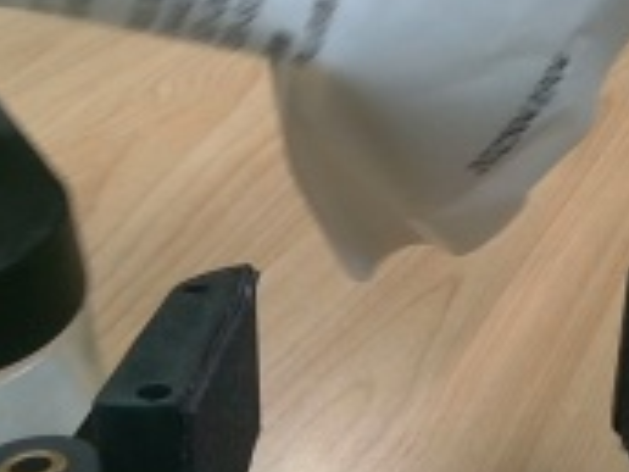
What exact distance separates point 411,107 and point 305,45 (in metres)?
0.016

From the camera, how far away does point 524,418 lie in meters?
0.182

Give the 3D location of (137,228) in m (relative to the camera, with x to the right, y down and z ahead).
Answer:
(-0.054, -0.002, 0.249)

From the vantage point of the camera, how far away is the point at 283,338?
207 mm

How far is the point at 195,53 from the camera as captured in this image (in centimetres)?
36.4

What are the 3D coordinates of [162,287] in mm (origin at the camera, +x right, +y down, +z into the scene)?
(-42, 15, 225)

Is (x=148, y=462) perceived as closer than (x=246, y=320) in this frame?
Yes

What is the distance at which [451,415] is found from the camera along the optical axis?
183 mm

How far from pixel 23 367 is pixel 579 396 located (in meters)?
0.133

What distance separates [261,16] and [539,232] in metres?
0.176

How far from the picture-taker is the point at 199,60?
0.359m

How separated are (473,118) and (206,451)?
0.176 feet

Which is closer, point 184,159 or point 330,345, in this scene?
point 330,345

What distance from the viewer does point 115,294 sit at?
22.3 cm

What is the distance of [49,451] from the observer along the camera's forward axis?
7.0 centimetres

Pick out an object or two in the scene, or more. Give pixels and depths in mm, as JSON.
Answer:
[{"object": "white pouch", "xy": [447, 67], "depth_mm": 97}]

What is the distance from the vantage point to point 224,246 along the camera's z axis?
242mm

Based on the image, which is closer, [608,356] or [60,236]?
[60,236]
